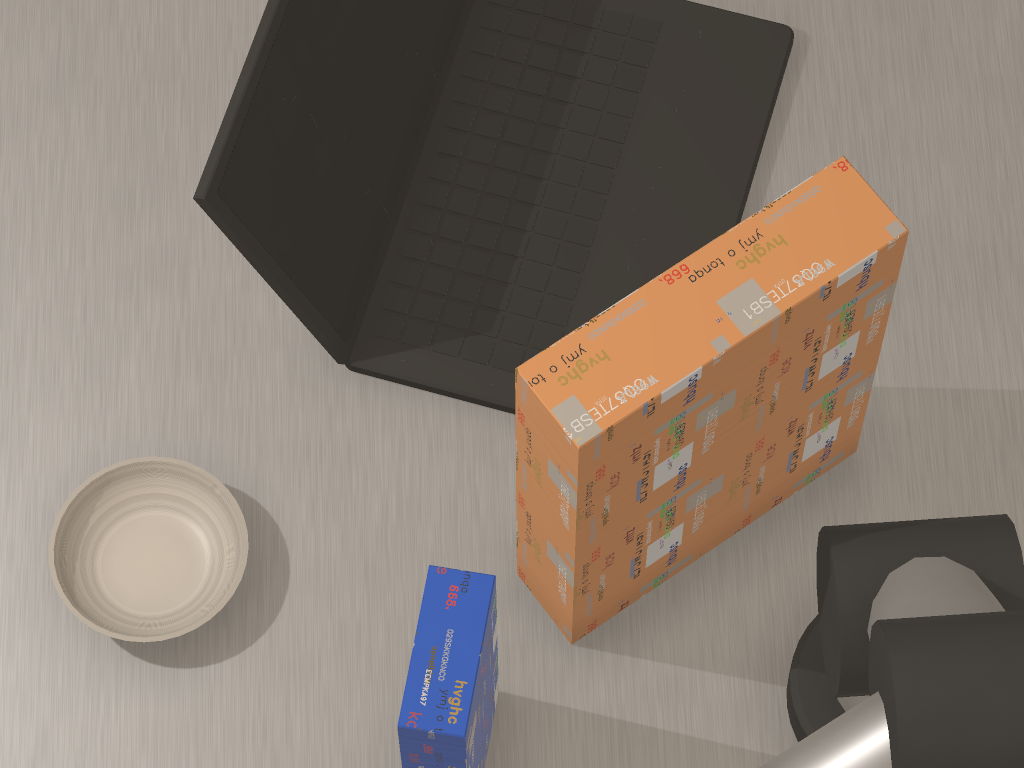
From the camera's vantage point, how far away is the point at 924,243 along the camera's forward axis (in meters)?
1.922

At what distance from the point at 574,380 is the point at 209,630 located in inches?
14.04

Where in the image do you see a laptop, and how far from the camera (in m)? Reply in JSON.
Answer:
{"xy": [484, 168], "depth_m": 1.931}

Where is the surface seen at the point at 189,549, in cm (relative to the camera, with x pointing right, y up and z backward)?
(-19.1, -9.8, -183.4)

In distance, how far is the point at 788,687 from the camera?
178.1cm

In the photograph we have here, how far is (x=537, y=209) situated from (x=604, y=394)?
37.3cm

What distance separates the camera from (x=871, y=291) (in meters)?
1.643

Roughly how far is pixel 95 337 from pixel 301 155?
188 millimetres

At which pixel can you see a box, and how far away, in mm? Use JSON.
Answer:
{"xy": [702, 398], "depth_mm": 1609}

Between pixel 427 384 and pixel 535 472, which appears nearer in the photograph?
pixel 535 472

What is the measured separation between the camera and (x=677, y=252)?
1.907 meters

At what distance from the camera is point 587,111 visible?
194.8 cm

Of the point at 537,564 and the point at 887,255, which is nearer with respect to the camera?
the point at 887,255

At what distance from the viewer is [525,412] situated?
160.3 cm

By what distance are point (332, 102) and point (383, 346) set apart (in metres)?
0.153

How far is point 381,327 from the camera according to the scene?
6.185 ft

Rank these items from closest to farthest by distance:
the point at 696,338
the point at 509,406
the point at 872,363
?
the point at 696,338, the point at 872,363, the point at 509,406

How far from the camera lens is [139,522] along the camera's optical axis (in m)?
1.841

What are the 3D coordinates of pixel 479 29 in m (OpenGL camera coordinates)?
(-0.021, 0.226, -1.975)
